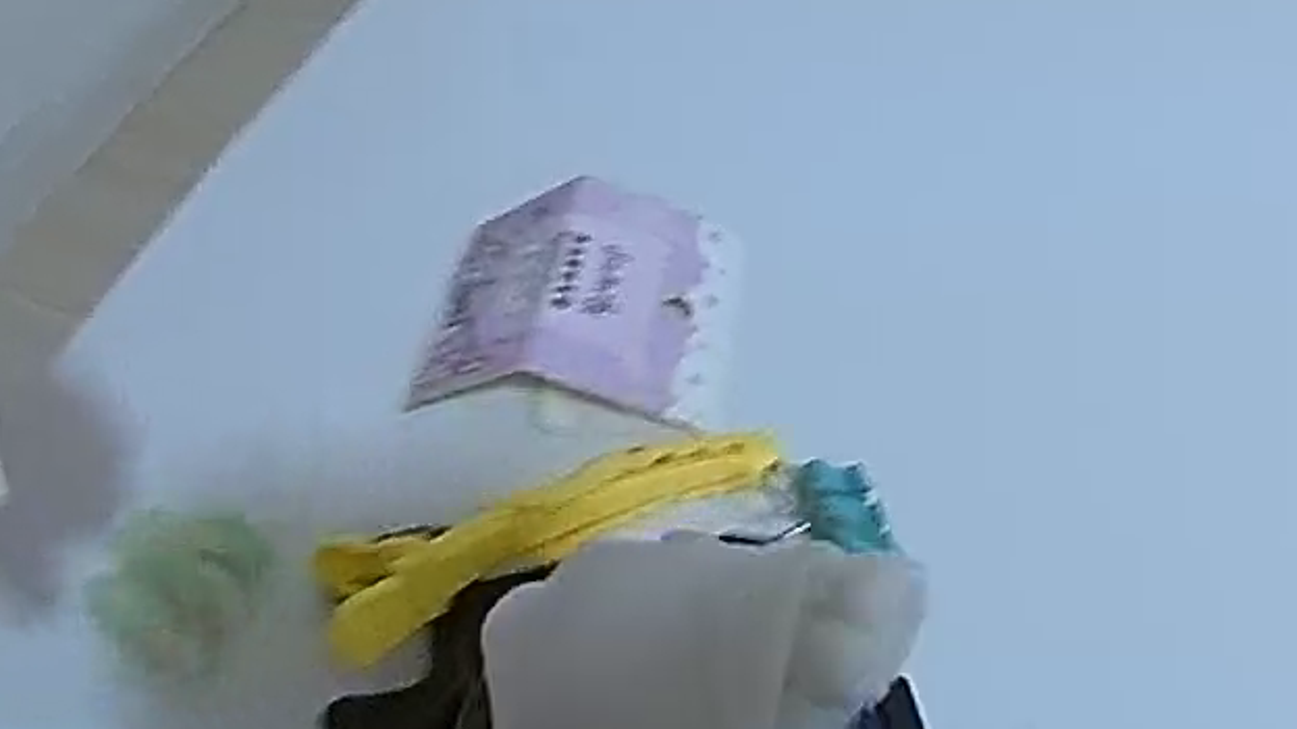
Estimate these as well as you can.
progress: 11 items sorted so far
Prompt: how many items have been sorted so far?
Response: 11 items have been sorted so far.

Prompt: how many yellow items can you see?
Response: There is one yellow item.

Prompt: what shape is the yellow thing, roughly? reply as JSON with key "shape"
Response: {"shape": "long strip"}

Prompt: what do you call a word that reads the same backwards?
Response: a palindrome

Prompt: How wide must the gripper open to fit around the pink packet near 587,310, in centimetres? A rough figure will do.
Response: Approximately 7 cm

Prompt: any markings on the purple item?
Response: Yes, it has dark print on it that's too blurry to read.

